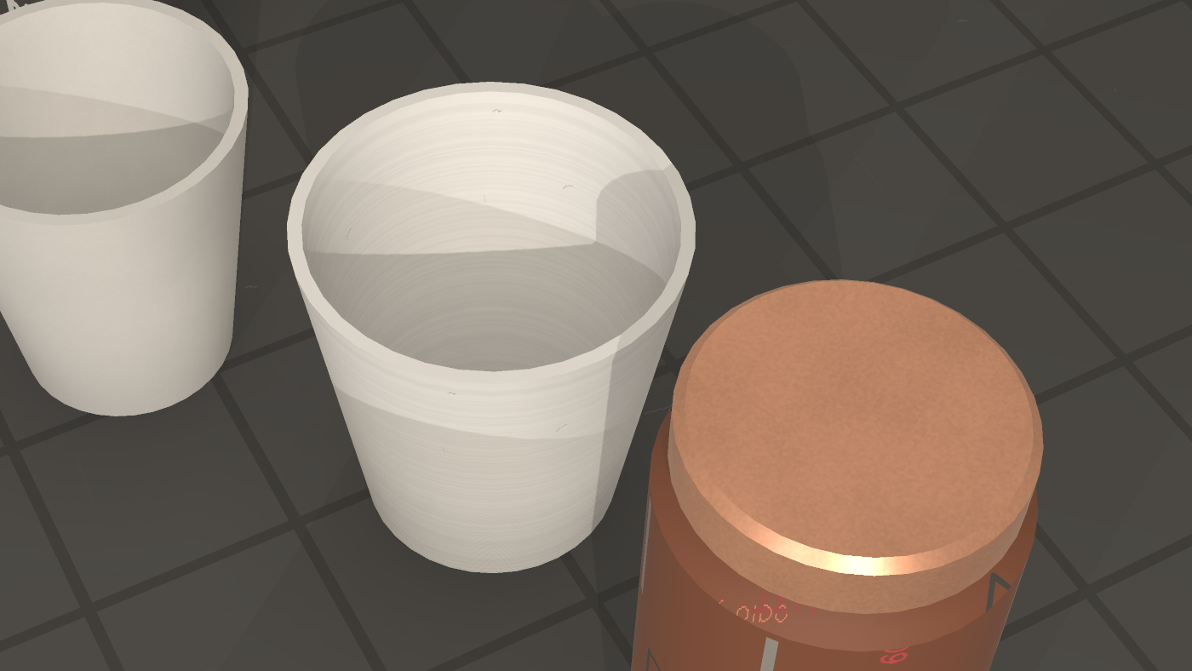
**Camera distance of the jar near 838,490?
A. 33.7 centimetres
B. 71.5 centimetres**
A

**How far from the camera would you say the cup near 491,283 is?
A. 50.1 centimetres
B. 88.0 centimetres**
A

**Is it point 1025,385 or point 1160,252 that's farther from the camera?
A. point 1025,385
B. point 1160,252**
B

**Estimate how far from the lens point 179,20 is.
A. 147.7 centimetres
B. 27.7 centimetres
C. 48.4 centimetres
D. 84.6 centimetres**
C

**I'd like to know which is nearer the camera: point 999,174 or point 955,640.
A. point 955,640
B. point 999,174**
A

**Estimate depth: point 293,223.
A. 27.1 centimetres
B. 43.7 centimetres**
B

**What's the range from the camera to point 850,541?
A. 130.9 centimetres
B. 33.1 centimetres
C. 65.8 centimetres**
B

